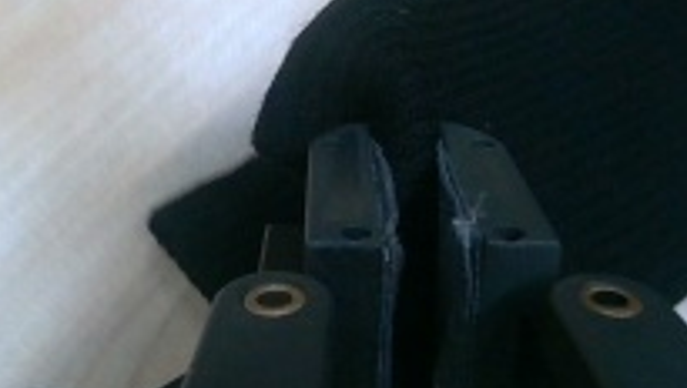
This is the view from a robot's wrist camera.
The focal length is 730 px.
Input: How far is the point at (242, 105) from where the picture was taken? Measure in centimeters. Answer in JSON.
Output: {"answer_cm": 16.5}
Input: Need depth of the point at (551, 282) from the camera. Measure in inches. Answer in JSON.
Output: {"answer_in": 3.1}
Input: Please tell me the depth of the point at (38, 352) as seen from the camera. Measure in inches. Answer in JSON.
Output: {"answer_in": 5.5}
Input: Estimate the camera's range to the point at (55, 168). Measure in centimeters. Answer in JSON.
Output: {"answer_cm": 15.3}
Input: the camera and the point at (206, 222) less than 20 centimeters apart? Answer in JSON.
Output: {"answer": true}
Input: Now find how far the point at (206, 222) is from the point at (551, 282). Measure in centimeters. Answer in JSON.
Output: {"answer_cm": 8.3}
